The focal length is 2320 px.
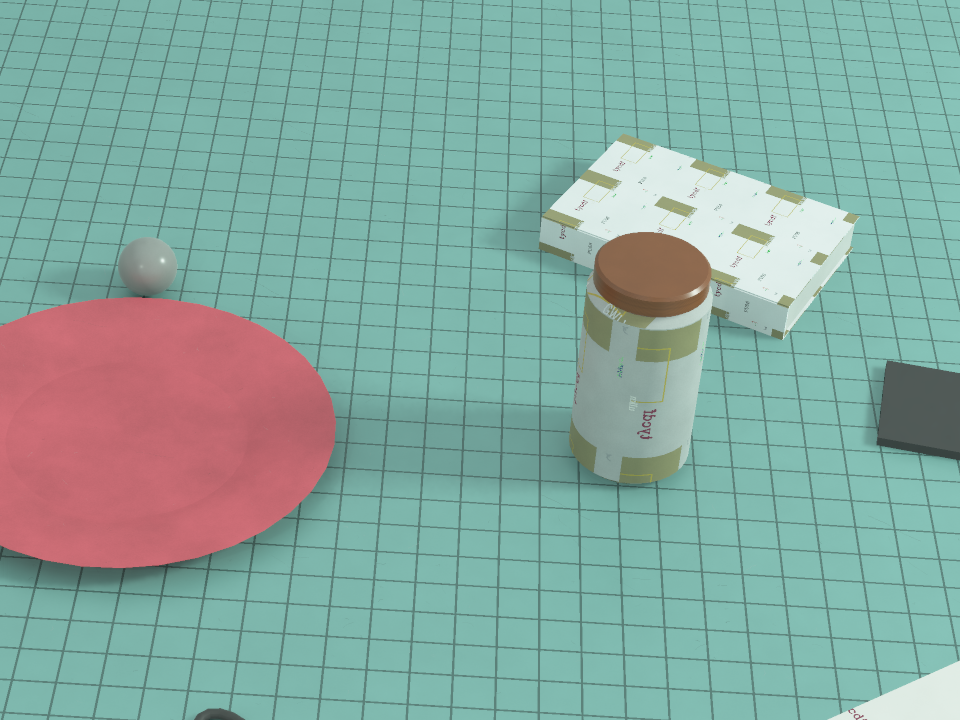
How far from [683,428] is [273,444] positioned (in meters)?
0.255

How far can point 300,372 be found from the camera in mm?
1500

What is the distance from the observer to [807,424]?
4.967 ft

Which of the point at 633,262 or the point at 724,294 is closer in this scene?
the point at 633,262

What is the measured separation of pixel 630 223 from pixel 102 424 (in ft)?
1.333

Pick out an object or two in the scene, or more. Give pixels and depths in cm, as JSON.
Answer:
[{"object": "plate", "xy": [152, 431], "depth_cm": 146.0}, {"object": "ball", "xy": [147, 266], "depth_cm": 154.9}]

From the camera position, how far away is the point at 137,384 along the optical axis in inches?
58.87

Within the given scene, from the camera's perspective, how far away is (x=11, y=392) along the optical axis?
4.844ft

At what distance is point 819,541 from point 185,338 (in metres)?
0.433

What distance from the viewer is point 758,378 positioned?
154.9 centimetres

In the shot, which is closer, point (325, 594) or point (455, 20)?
point (325, 594)

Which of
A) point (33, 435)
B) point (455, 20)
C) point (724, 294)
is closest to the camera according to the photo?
point (33, 435)

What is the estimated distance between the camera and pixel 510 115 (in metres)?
1.784

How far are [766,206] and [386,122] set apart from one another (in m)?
0.304

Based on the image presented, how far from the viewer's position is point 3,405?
146.7 cm

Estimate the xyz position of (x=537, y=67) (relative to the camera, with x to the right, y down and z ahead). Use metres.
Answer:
(0.046, -0.232, 1.842)

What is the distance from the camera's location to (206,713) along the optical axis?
1.275 m

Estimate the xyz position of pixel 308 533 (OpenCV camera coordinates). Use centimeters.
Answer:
(-10.4, 10.5, 140.2)
